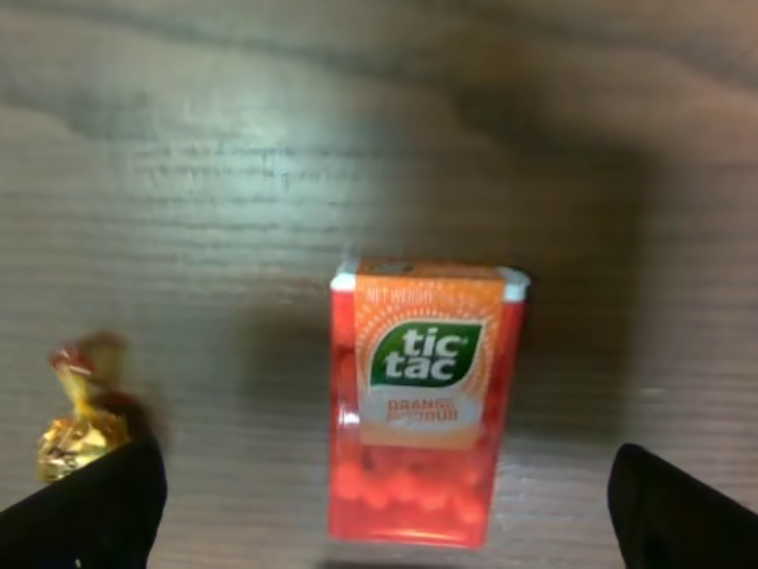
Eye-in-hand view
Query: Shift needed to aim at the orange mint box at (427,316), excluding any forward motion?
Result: right by 0.009 metres and up by 0.023 metres
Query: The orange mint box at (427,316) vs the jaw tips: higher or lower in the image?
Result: higher
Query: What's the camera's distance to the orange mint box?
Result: 0.104 metres
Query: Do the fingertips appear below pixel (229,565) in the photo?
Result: no
